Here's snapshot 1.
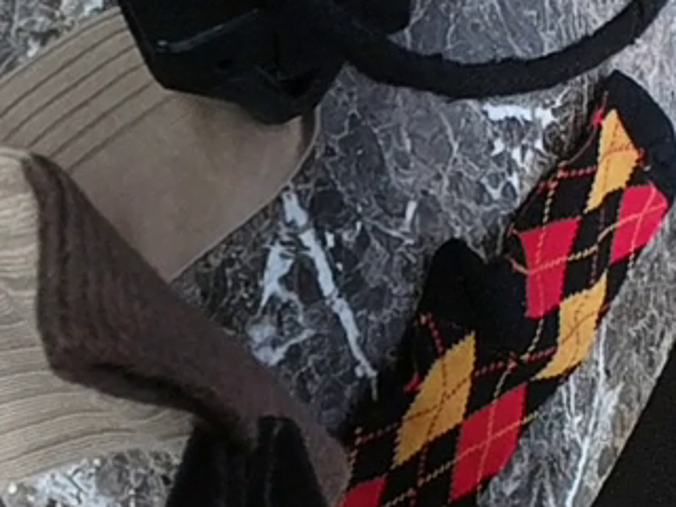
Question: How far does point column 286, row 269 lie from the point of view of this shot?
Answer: 24.2 cm

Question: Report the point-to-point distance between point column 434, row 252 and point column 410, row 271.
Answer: 1.3 cm

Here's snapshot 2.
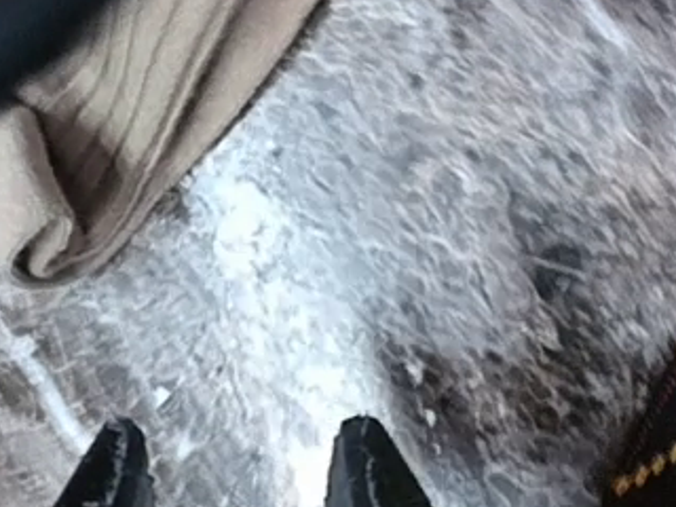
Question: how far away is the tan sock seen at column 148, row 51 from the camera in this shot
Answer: 15.3 cm

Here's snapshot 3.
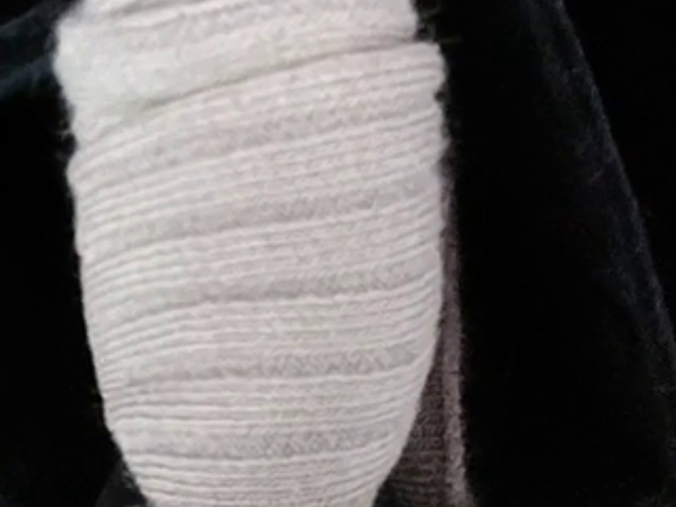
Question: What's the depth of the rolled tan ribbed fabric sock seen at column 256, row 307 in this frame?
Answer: 6.4 cm

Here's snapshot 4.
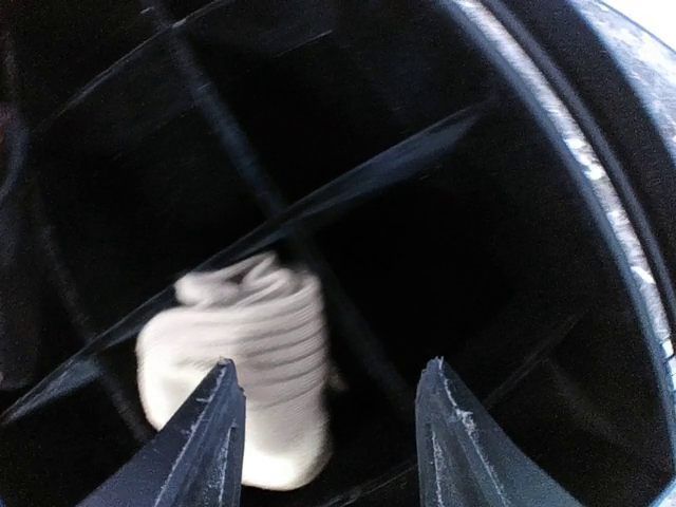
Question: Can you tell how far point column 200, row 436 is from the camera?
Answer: 6.5 cm

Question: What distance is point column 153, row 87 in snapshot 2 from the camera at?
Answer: 15.4 cm

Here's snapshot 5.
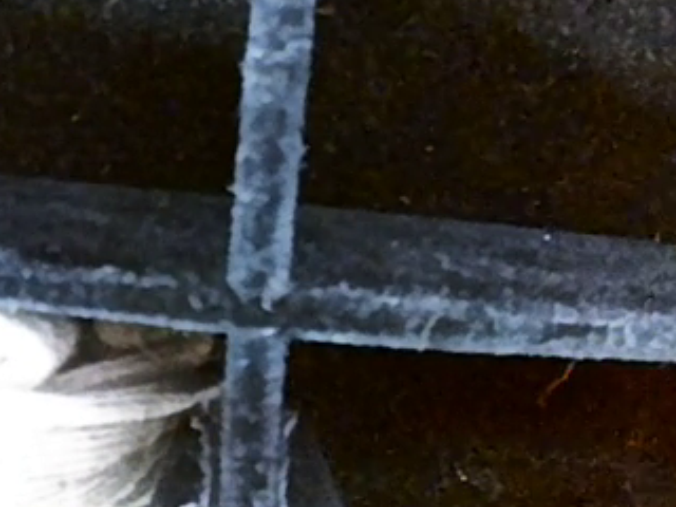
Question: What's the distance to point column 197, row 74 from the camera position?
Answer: 13.3 cm

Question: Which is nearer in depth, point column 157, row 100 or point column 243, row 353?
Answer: point column 243, row 353

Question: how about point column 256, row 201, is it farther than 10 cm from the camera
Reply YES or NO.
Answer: NO

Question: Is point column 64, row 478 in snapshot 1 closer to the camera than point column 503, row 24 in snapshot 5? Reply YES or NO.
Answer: NO

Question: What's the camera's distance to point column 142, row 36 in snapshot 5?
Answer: 13.1 cm

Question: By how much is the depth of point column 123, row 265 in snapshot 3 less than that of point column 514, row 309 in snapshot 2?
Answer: 6.9 cm

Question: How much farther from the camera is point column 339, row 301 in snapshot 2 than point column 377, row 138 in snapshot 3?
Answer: 8.0 cm

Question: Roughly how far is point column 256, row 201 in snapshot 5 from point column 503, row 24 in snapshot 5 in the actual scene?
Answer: 9.7 cm

